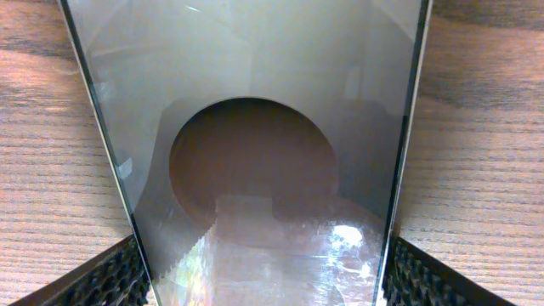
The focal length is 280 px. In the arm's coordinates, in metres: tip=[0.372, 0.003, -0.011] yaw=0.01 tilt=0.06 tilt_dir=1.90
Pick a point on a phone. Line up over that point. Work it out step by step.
Phone: pixel (252, 92)
Spot straight below the gripper: (271, 251)
Error right in the image ≈ -0.004 m
Error up in the image ≈ 0.056 m
Image right, in the arm's axes = (cos(yaw), sin(yaw)) = (cos(0.01), sin(0.01)) = (1.000, 0.010)
Image up, in the arm's axes = (-sin(yaw), cos(yaw)) = (-0.010, 1.000)
Move = error right × image right + error up × image up = -0.004 × (1.000, 0.010) + 0.056 × (-0.010, 1.000) = (-0.005, 0.056) m
Target = tip + move = (0.372, 0.003) + (-0.005, 0.056) = (0.367, 0.059) m
Distance to move = √((-0.005)² + 0.056²) = 0.056 m
Lined up before the move (within 0.02 m)? 0.056 ≥ 0.02, so no
